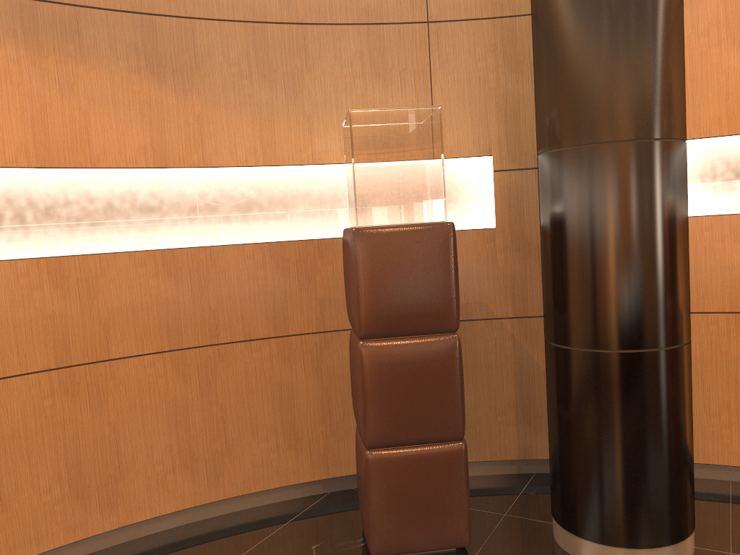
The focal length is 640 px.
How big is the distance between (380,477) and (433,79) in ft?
6.97

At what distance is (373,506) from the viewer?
281cm

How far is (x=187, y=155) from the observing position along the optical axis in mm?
3245

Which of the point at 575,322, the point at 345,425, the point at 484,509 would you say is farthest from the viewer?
the point at 345,425

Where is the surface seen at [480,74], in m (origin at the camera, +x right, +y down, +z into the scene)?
(0.61, -1.12, 3.54)

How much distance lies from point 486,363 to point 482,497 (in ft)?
2.39

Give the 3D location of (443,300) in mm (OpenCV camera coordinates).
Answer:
(318, 102, 2779)

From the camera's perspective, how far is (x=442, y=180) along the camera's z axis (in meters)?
2.78

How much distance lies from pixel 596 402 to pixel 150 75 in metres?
2.57

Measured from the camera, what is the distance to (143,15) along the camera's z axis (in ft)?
10.2

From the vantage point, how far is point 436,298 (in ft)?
9.10

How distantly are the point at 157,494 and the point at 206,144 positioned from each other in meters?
1.80

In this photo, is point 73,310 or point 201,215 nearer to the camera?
point 73,310

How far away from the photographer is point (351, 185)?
284 cm

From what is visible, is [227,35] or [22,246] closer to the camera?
[22,246]

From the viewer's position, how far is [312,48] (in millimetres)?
3439

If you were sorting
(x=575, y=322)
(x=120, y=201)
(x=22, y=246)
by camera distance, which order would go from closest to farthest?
(x=575, y=322) < (x=22, y=246) < (x=120, y=201)

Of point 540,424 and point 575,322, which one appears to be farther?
point 540,424

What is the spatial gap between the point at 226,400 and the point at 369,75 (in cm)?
192

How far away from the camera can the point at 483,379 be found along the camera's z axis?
3.68 metres

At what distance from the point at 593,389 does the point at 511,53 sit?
191 centimetres

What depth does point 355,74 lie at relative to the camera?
350cm

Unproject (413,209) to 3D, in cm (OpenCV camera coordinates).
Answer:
(19, -30, 278)
